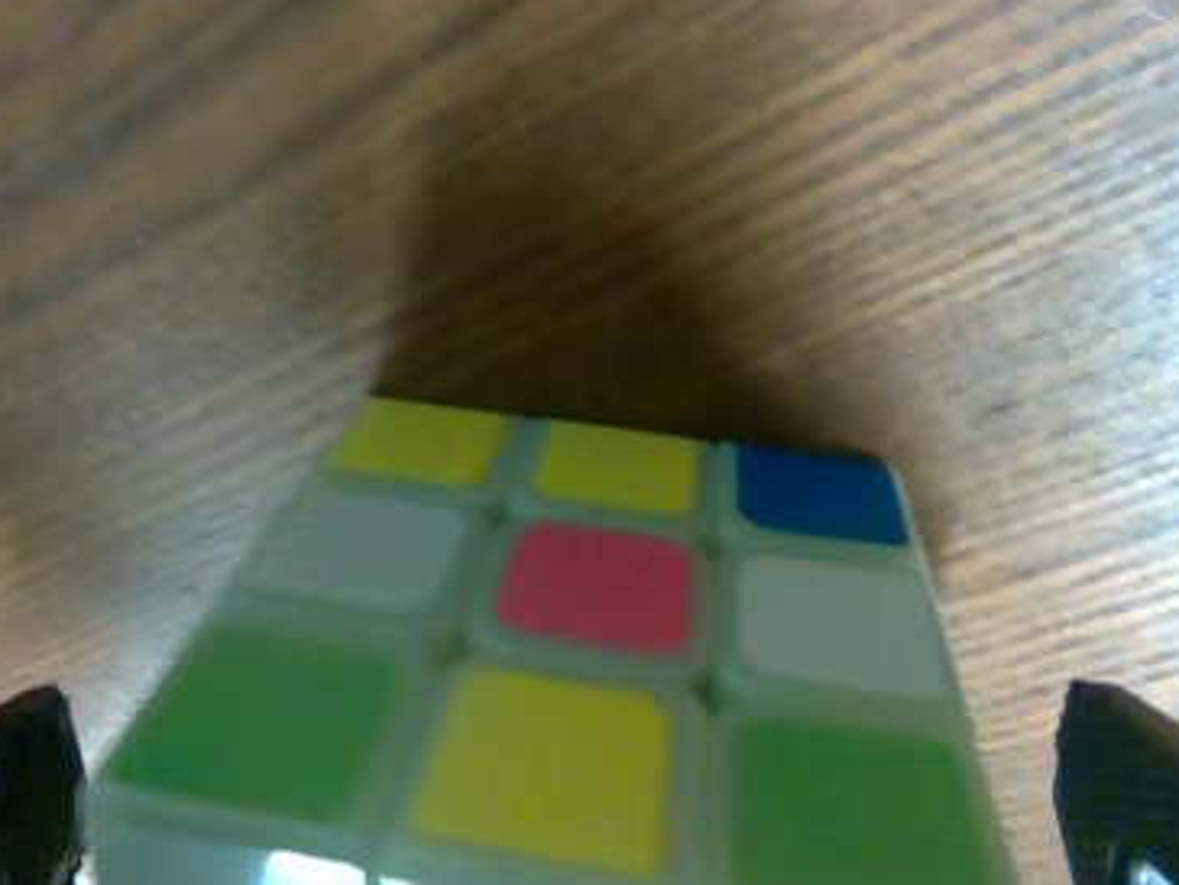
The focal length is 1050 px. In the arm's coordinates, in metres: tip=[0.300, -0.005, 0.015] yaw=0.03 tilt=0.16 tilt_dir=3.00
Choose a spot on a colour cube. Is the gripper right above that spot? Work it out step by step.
Colour cube: at (555, 718)
Going straight down, the gripper lands at: (576, 583)
Error right in the picture ≈ 0.005 m
Error up in the picture ≈ 0.019 m (measured parallel to the ground, though from here the point appears below the landing spot)
Picture right, in the arm's axes = (cos(yaw), sin(yaw)) = (cos(0.03), sin(0.03)) = (1.000, 0.030)
Picture up, in the arm's axes = (-sin(yaw), cos(yaw)) = (-0.030, 1.000)
Move = error right × picture right + error up × picture up = 0.005 × (1.000, 0.030) + 0.019 × (-0.030, 1.000) = (0.004, 0.019) m
New position = tip + move = (0.300, -0.005) + (0.004, 0.019) = (0.304, 0.014) m
Distance to move = √(0.004² + 0.019²) = 0.019 m
Lined up (within 0.02 m)? 0.019 < 0.02, so yes
